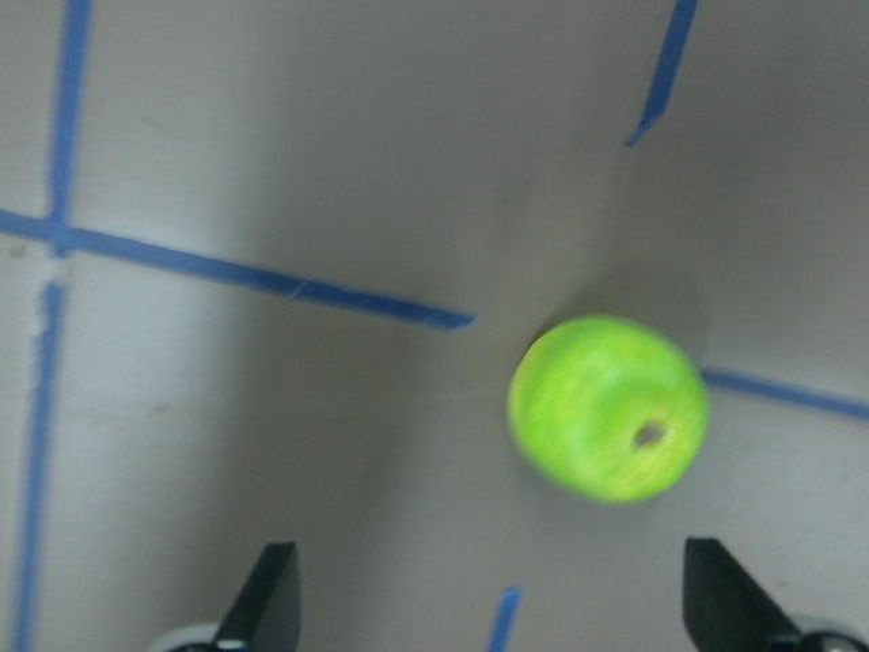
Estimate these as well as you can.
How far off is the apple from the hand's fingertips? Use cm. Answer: 12.6 cm
